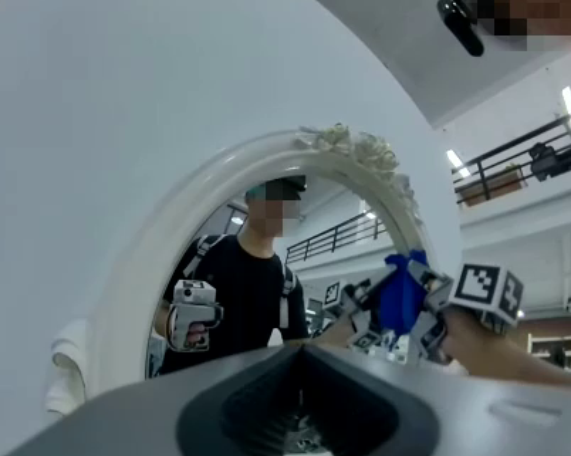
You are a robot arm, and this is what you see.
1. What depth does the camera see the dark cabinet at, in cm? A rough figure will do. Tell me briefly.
This photo doesn't show any dark cabinet.
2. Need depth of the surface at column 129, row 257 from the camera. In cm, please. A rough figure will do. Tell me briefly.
Roughly 18cm from the viewpoint.
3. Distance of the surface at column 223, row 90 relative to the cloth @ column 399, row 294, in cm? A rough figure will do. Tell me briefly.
~45cm
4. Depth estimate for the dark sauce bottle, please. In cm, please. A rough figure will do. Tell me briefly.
I don't see the dark sauce bottle anywhere in the frame.
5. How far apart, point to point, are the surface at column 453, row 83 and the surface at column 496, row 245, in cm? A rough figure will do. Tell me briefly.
Looks like 289cm.
